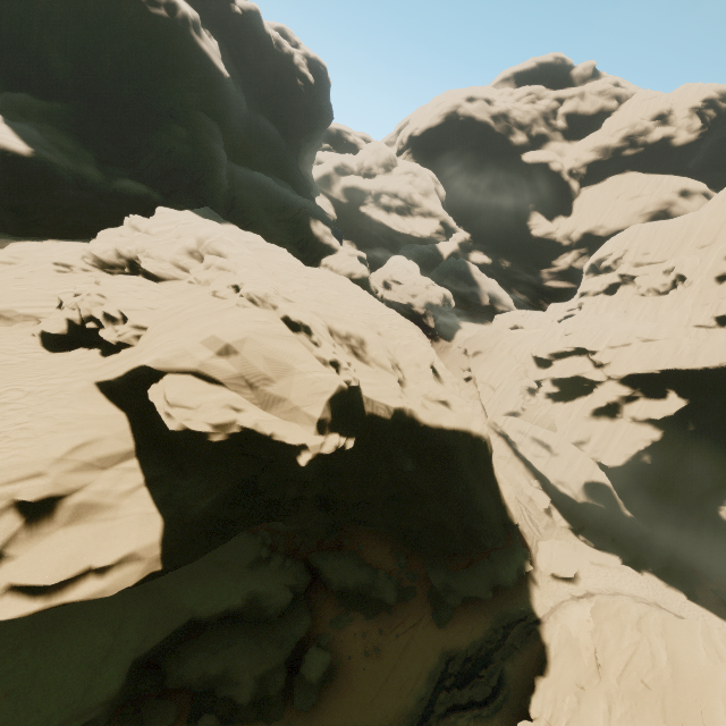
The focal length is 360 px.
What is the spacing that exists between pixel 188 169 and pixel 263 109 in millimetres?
23696

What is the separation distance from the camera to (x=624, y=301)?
5109 cm

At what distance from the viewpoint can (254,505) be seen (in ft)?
48.3

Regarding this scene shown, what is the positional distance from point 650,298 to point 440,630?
154 feet

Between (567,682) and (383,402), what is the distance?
2013 cm

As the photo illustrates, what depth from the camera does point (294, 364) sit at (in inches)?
632

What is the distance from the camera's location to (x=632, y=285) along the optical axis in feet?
169

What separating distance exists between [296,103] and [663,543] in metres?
68.6

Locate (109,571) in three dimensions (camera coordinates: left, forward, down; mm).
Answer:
(6684, 9570, 5488)

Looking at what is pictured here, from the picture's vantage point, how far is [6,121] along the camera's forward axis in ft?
82.8

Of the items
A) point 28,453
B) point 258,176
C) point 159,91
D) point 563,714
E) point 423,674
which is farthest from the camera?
point 258,176

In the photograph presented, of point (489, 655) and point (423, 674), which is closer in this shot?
point (423, 674)

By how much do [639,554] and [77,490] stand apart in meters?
42.4

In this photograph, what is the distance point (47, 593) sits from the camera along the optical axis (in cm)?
848

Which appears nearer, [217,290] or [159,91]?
[217,290]

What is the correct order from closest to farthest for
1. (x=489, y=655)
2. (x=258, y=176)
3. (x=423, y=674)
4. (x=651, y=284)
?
(x=423, y=674)
(x=489, y=655)
(x=258, y=176)
(x=651, y=284)

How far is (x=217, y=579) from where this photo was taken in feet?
66.8

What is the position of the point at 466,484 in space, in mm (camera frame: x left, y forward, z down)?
(-6858, 23984, 8057)

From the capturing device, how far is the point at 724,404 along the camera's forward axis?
31.6m

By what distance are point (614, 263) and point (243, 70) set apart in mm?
59949

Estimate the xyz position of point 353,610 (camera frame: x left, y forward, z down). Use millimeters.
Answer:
(595, 22406, 15299)

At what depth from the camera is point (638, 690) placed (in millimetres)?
18234

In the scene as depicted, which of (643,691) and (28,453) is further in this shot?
(643,691)
